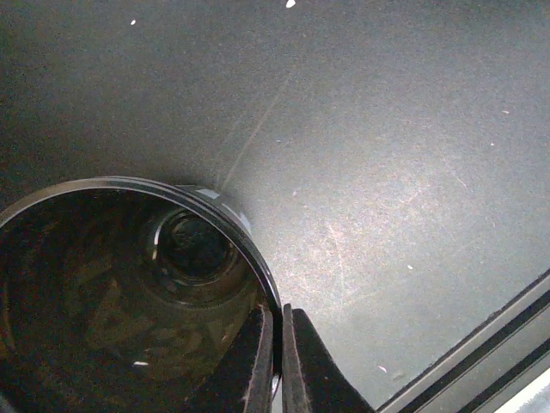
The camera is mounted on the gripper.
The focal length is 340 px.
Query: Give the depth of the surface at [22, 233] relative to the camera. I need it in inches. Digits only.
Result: 3.6
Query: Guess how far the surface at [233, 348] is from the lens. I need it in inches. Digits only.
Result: 2.7
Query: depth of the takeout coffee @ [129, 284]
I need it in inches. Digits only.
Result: 5.9
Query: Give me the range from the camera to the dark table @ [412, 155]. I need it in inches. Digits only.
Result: 7.5
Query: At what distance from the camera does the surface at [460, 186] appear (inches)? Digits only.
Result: 7.8
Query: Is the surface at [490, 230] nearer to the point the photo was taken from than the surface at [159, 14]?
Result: no
